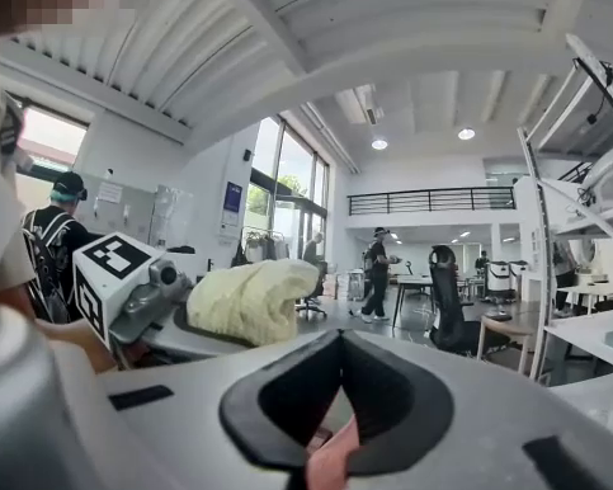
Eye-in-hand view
* **dist the point at (402, 150) to the cloth located at (250, 298):** 7.82 m
* **distance from camera to the point at (320, 191):** 6.28 m
* **farther of the point at (291, 132) and the cloth located at (250, 298):** the point at (291, 132)
* **measured depth of the point at (231, 72):** 1.40 m
* **depth at the point at (481, 119):** 4.24 m
